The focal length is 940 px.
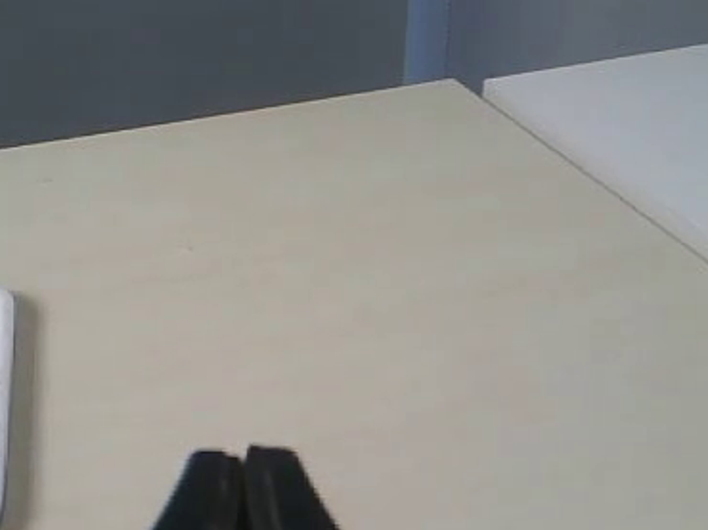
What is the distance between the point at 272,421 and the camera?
1.350ft

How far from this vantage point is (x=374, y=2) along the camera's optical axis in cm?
96.4

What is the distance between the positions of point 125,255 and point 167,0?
43.8 centimetres

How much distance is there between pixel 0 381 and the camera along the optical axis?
428 millimetres

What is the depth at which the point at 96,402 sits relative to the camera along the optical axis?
42.0 centimetres

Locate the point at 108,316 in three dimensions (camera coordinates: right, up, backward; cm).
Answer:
(-12.7, -2.7, -47.8)

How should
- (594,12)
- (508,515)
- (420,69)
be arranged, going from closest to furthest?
(508,515) → (594,12) → (420,69)

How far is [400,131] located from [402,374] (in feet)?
0.897

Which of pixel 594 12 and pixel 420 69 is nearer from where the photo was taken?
pixel 594 12

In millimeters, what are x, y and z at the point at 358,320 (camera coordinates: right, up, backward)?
(2, -28, -477)

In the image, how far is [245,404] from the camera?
421mm

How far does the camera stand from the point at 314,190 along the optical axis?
1.960ft

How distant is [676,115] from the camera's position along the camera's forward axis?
0.673 metres

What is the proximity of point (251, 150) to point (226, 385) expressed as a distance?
254 millimetres

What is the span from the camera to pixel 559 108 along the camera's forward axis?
68.5 centimetres

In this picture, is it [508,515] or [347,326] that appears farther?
[347,326]

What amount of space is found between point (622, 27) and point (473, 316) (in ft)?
1.603

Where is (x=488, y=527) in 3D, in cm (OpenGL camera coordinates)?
(5.0, -9.9, -36.3)

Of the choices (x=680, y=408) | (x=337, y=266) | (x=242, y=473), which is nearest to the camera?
(x=242, y=473)

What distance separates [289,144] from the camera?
2.150 ft

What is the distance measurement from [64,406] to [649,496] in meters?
0.248

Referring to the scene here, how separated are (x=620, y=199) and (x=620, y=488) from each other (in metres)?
0.249

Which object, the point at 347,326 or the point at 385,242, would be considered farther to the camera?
the point at 385,242
